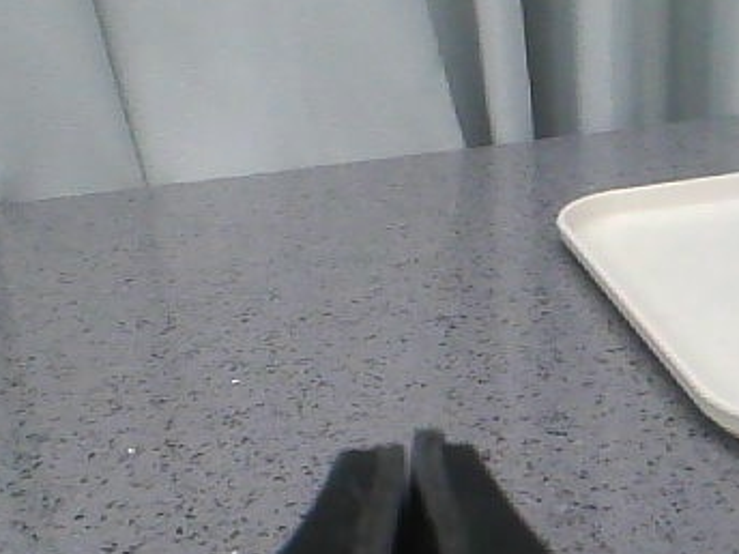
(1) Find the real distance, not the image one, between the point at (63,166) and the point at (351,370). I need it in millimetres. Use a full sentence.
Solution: The Euclidean distance from the point at (63,166) to the point at (351,370) measures 303 mm.
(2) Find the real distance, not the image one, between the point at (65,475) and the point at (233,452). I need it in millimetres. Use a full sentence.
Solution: The Euclidean distance from the point at (65,475) to the point at (233,452) measures 49 mm.
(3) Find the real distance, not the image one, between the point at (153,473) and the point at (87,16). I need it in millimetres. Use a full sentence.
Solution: The Euclidean distance from the point at (153,473) to the point at (87,16) measures 333 mm.
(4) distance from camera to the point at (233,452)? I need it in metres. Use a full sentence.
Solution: The z-distance from the camera to the point at (233,452) is 0.316 m.
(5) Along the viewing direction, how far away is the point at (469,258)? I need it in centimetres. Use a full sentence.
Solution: Measured from the camera, the point at (469,258) is 44.5 cm away.
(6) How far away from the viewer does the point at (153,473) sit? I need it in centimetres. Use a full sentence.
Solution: The point at (153,473) sits 31.0 cm from the camera.
